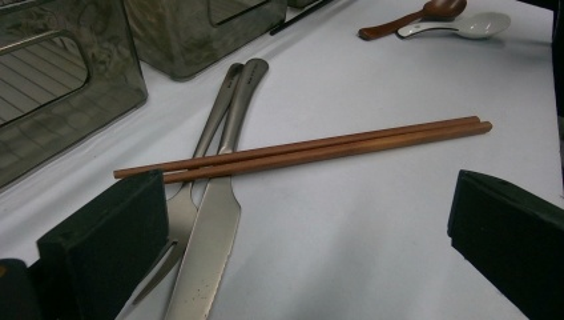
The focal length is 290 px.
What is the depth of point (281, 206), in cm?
15.8
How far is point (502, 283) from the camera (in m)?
0.072
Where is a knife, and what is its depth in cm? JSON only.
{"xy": [212, 238], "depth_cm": 14.0}
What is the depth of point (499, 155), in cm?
20.6
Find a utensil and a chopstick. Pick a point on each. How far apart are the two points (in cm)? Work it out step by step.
Utensil: at (478, 27), depth ~ 32.1 cm
Chopstick: at (241, 156), depth ~ 16.5 cm
Gap across the image ~ 28.4 cm
Depth gap = 32.1 - 16.5 = 15.6 cm
Distance = sqrt(gap across the image**2 + depth gap**2) = sqrt(28.4**2 + 15.6**2) = 32.4 cm
